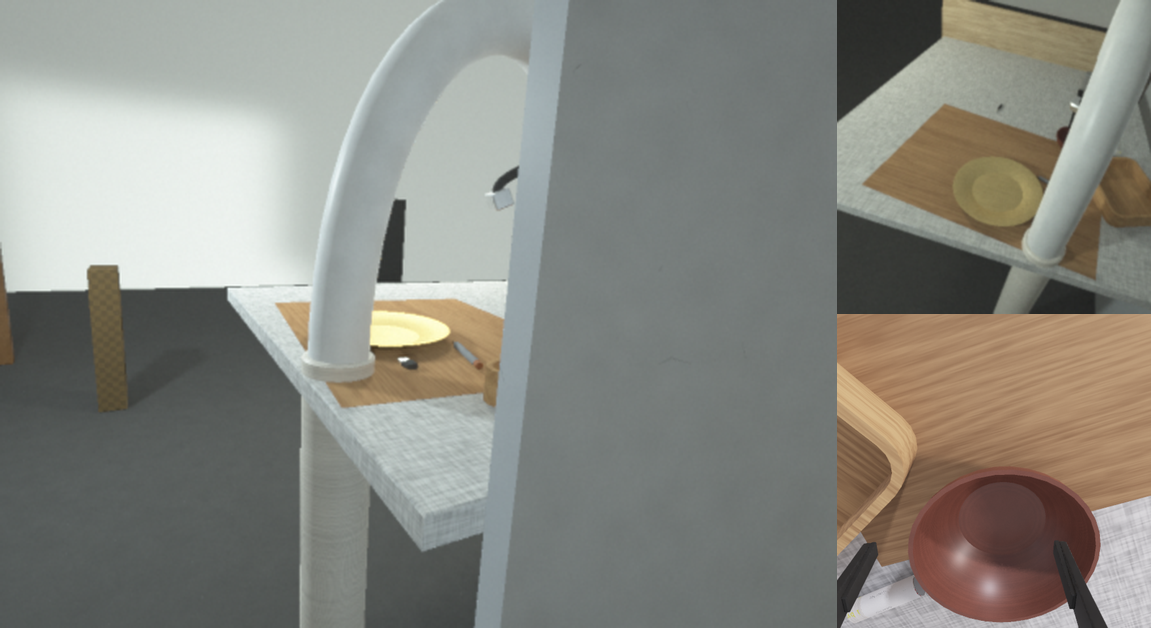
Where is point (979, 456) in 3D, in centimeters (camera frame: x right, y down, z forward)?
(-1.0, -1.0, 22.7)

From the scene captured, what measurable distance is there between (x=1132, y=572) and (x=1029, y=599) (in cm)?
9.7

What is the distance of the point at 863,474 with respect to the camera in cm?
22.8

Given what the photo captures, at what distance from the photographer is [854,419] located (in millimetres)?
174

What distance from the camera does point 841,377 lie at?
0.190m

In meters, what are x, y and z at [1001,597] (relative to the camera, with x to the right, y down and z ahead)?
(0.006, 0.095, 0.247)

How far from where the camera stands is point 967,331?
0.192 m

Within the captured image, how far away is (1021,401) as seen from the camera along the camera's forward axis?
211 mm

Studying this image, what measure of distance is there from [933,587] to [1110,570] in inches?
5.80

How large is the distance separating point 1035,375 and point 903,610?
0.745 feet

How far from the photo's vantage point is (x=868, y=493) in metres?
0.235

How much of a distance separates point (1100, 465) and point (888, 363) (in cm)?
15.5

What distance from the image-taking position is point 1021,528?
0.819 ft

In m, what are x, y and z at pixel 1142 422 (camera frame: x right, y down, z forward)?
(0.099, -0.033, 0.219)

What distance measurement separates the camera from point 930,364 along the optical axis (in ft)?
0.657

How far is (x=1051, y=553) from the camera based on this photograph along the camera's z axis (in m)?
0.247

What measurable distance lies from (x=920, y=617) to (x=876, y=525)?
0.103 m
